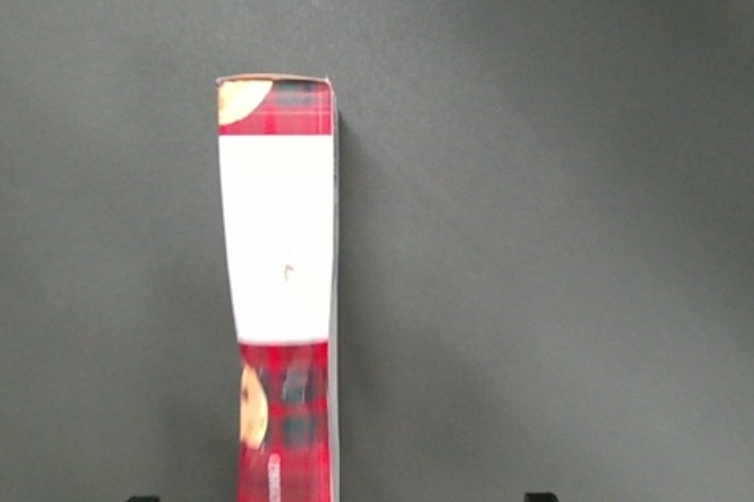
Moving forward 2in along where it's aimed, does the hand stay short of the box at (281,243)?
yep

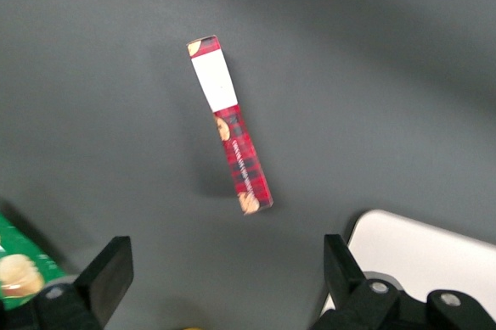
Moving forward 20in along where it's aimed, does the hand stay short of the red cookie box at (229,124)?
nope

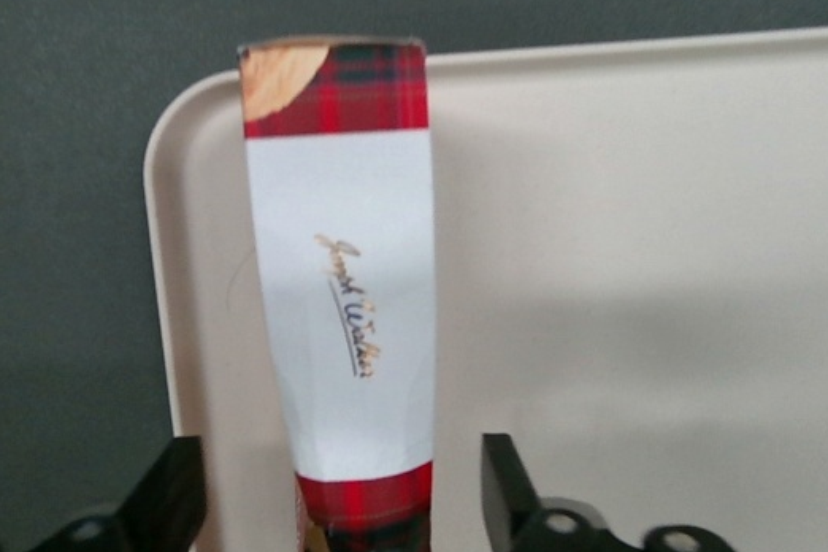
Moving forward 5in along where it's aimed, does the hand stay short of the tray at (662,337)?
nope

